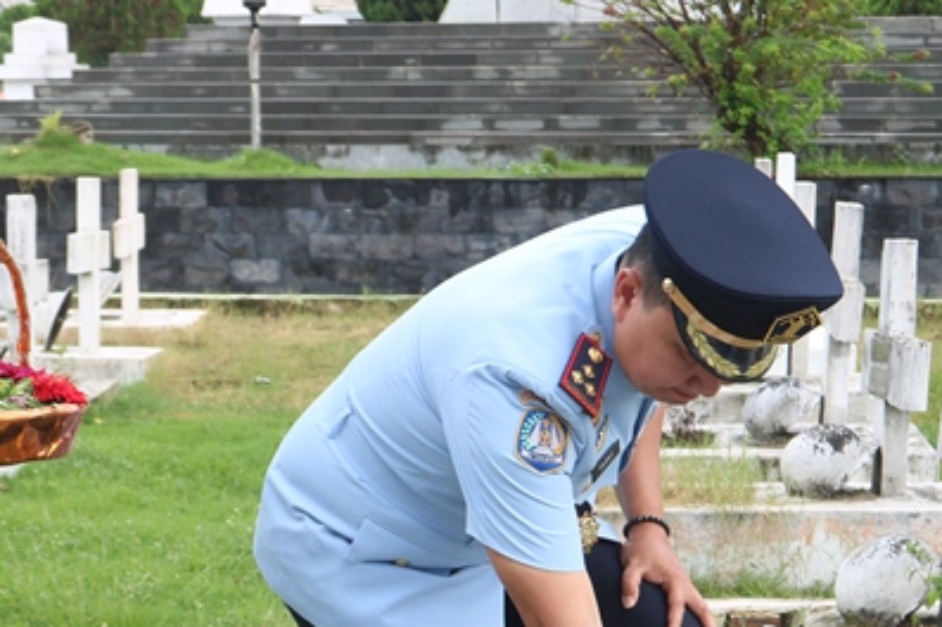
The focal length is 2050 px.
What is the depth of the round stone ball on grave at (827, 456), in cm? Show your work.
Opposite edges: (779, 460), (873, 460)
Actual span: about 29.4 cm
Span in the image = 873 - 779 = 94 px
Depth = focal length * actual span / span in the image = 2050 * 29.4 / 94 = 641.2 cm
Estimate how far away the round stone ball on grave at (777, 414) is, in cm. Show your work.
Opposite edges: (743, 410), (819, 410)
Actual span: about 27.7 cm
Span in the image = 819 - 743 = 76 px
Depth = focal length * actual span / span in the image = 2050 * 27.7 / 76 = 747.2 cm
